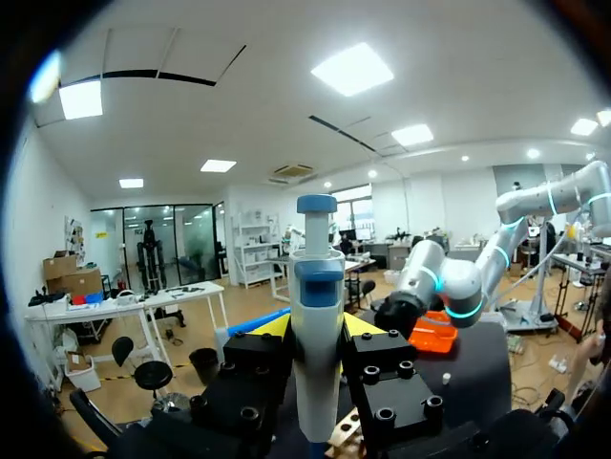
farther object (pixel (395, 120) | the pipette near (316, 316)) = pixel (395, 120)
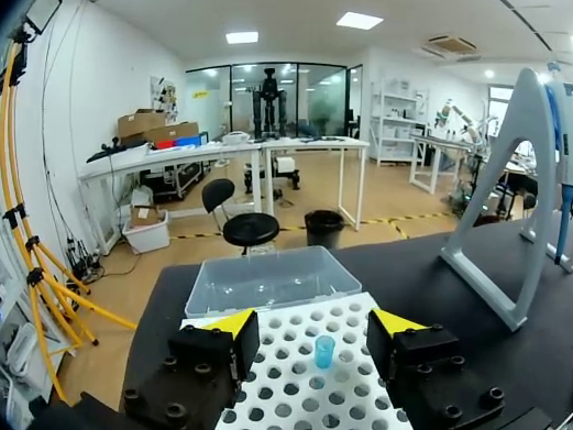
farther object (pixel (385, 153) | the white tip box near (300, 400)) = pixel (385, 153)
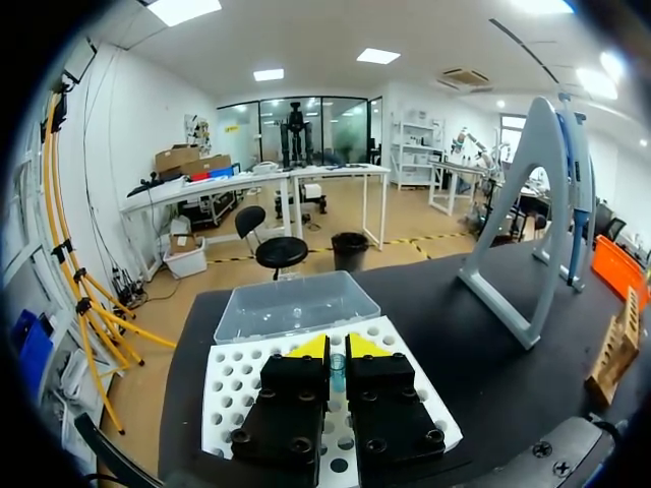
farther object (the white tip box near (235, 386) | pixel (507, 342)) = pixel (507, 342)
